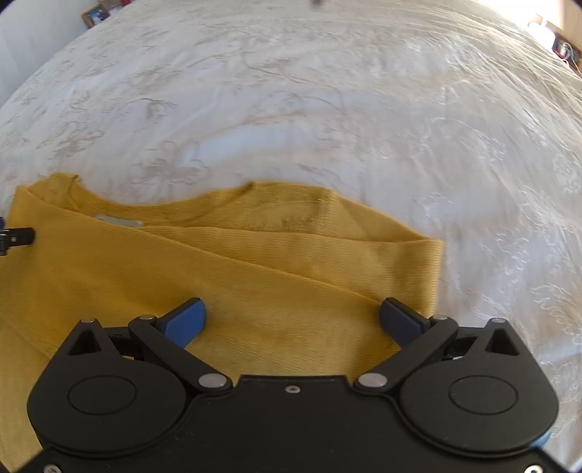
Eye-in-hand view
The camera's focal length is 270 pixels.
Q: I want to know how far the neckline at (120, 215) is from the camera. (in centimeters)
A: 17.4 centimeters
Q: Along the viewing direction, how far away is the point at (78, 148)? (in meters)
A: 0.224 meters
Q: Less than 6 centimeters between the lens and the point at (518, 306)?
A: nope
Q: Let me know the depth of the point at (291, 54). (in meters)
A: 0.281 meters
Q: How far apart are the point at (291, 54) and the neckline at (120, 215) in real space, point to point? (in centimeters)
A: 27.1 centimeters
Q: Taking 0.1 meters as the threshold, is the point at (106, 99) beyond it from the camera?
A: yep
